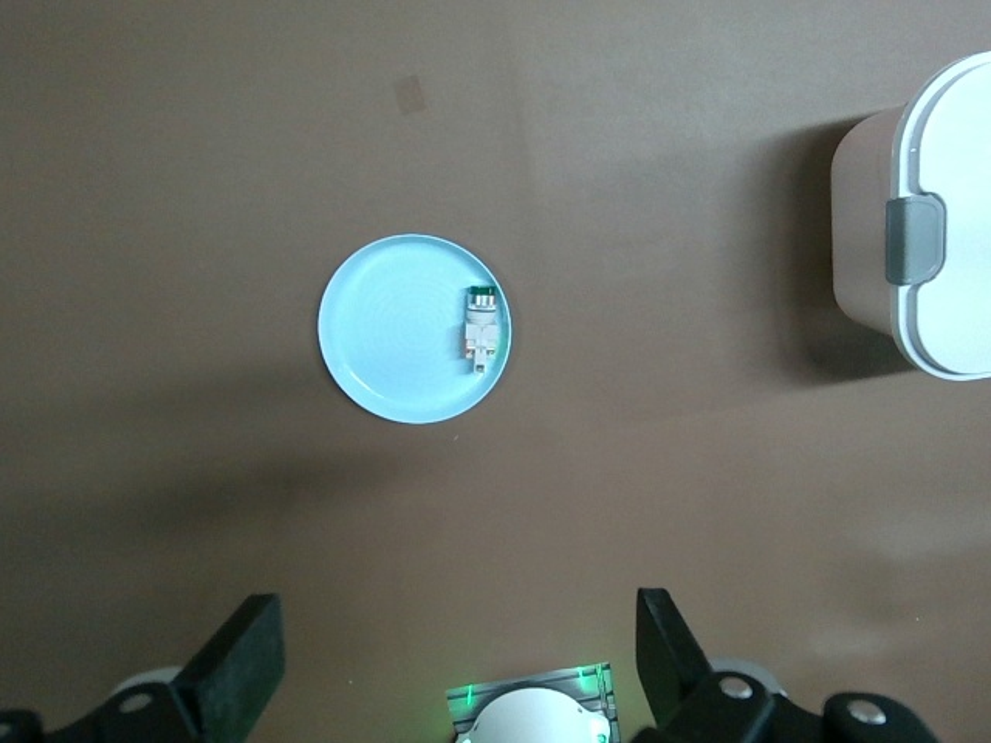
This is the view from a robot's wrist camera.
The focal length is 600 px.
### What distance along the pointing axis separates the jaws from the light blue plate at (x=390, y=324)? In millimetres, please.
431 millimetres in the pointing direction.

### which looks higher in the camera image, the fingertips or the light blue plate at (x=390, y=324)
In the camera image, the light blue plate at (x=390, y=324) appears higher than the fingertips.

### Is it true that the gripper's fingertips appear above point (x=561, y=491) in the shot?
No.

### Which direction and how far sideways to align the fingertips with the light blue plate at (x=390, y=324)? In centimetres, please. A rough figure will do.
10 centimetres left, roughly.

